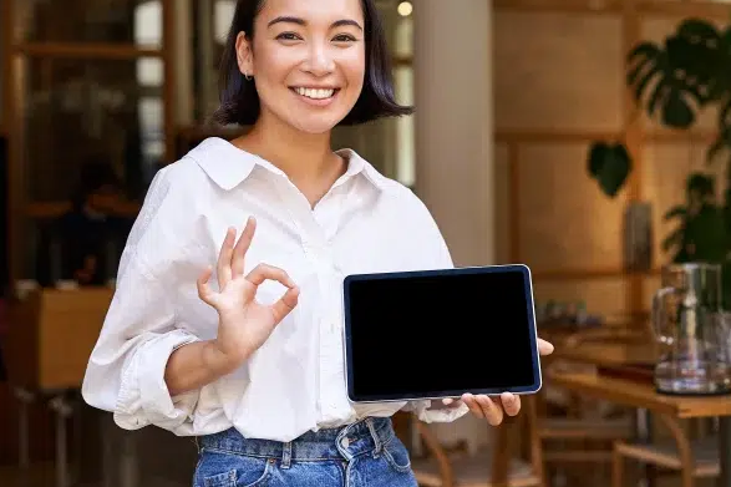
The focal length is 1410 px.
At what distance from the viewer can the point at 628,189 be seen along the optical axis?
8802mm

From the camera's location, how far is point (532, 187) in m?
8.50

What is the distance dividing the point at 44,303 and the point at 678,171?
431 cm

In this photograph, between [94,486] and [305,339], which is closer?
[305,339]

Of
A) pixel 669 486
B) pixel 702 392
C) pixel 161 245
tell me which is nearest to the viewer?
pixel 161 245

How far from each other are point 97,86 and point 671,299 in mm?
5035

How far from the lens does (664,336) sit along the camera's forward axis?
3867 mm

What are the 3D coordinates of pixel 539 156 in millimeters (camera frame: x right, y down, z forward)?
(1056, -528, 8531)

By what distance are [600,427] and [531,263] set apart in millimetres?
2783

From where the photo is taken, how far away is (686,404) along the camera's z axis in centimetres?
357

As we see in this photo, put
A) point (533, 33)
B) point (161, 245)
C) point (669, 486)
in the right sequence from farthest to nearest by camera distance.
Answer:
point (533, 33) → point (669, 486) → point (161, 245)

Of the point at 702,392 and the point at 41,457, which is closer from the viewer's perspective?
the point at 702,392

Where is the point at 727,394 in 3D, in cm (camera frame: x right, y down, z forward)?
(96, 40, 374)

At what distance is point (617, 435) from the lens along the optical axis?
582 cm

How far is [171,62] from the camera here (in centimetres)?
818

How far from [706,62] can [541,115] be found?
2.99 meters

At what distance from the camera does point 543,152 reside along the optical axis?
8.55 meters

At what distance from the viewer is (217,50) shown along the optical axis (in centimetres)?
815

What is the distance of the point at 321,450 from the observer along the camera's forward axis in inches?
66.8

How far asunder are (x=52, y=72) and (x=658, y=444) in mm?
4430

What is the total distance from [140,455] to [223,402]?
621 cm

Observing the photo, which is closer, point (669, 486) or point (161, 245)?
point (161, 245)

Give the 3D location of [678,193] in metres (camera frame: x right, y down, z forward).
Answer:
(1.98, -0.32, 8.92)
